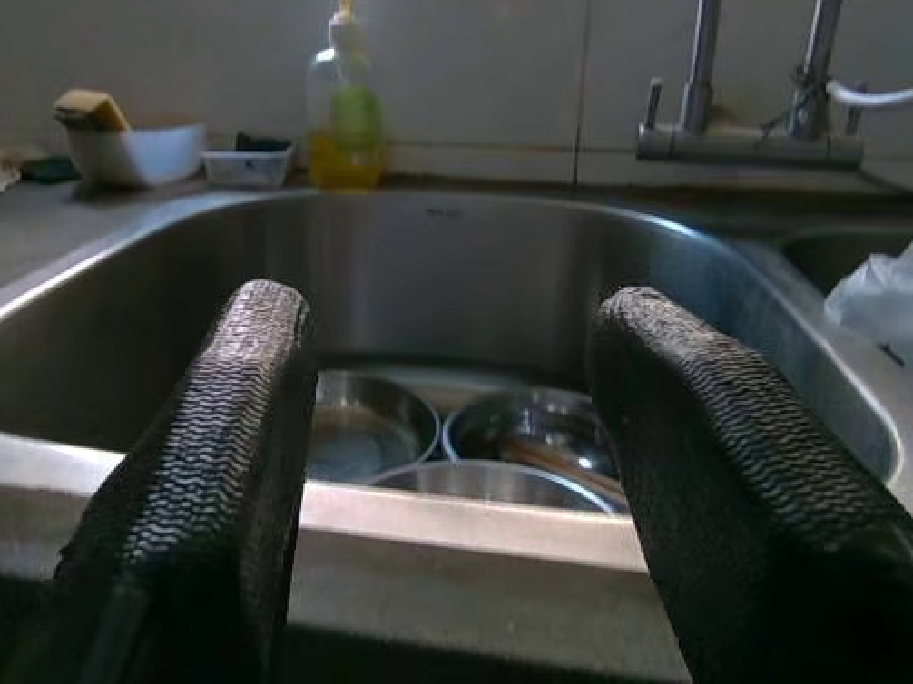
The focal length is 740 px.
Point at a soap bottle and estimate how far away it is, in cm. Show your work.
Position in the image: (345, 133)
Opposite edges: (307, 82), (371, 82)
Apparent span = 371 − 307 = 64 px
True span ≈ 6.2 cm
Distance from the camera = focal length × true span / apparent span = 740 × 6.2 / 64 = 71.7 cm
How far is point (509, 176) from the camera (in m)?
0.722
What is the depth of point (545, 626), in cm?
18.8
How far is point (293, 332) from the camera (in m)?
0.085
